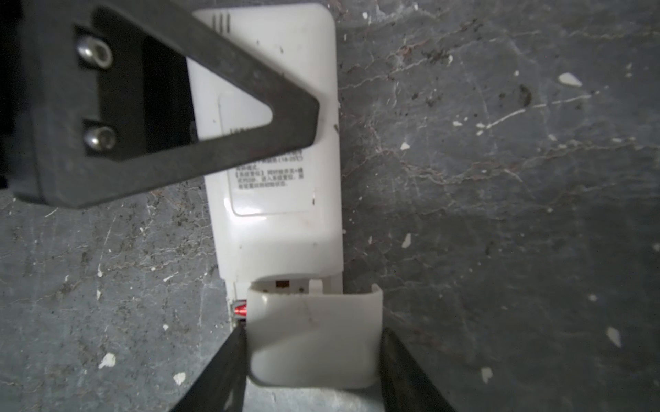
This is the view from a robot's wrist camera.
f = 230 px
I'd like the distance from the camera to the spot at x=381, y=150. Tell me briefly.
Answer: The camera sees the spot at x=381, y=150 at a depth of 4.8 in.
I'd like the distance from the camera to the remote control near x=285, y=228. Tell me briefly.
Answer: The camera sees the remote control near x=285, y=228 at a depth of 3.5 in.
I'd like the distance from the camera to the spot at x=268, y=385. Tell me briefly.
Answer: The camera sees the spot at x=268, y=385 at a depth of 3.4 in.
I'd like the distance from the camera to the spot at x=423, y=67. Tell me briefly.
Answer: The camera sees the spot at x=423, y=67 at a depth of 4.8 in.
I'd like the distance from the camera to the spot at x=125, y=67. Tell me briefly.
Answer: The camera sees the spot at x=125, y=67 at a depth of 2.8 in.
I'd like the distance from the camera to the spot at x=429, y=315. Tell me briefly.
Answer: The camera sees the spot at x=429, y=315 at a depth of 4.3 in.
